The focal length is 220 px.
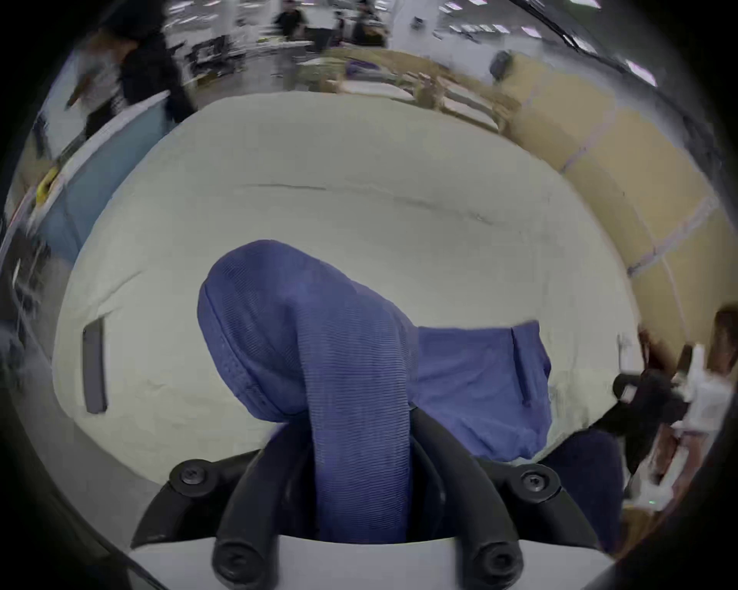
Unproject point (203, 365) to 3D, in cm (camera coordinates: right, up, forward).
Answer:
(-20.2, -8.4, 20.8)

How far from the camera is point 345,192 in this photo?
367 mm

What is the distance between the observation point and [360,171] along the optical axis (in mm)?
405

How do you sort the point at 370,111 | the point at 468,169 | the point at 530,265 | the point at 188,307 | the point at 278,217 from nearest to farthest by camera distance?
the point at 188,307
the point at 278,217
the point at 530,265
the point at 468,169
the point at 370,111

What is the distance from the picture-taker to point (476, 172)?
1.666 ft

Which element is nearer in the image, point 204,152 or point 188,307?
point 188,307

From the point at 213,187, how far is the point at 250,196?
0.105 meters

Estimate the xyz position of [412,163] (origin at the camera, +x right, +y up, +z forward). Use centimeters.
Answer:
(10.3, 31.9, 45.7)

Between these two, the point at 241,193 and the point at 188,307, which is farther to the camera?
the point at 241,193

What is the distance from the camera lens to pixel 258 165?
0.375 meters

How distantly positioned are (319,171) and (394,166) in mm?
167

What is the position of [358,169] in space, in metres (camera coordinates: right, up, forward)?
(-0.022, 0.265, 0.407)

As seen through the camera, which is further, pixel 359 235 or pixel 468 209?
pixel 468 209

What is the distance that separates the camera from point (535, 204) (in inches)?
20.38

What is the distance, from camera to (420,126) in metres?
0.615

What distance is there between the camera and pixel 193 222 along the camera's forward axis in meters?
0.289

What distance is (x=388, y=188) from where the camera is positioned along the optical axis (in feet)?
1.287

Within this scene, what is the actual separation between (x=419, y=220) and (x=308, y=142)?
350 mm

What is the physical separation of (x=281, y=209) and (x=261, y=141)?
0.993ft

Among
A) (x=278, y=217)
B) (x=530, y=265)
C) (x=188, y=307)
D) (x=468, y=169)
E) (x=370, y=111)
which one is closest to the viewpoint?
(x=188, y=307)

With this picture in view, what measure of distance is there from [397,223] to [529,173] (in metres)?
0.786

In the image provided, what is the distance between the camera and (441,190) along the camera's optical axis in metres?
0.423

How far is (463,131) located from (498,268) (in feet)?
2.471
